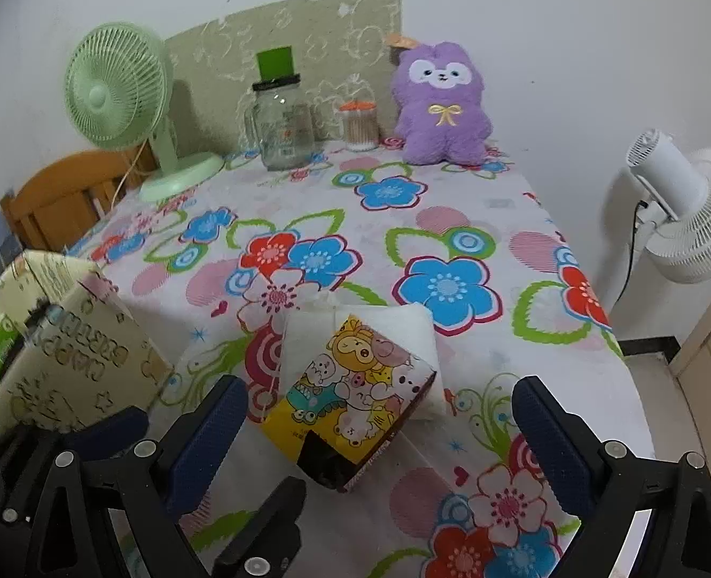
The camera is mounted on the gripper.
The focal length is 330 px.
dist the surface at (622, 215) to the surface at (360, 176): 0.61m
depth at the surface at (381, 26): 0.41m
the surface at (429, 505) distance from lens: 0.13m
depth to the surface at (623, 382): 0.15m
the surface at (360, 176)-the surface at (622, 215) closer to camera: the surface at (360, 176)
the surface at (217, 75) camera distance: 0.49m
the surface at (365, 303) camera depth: 0.24m
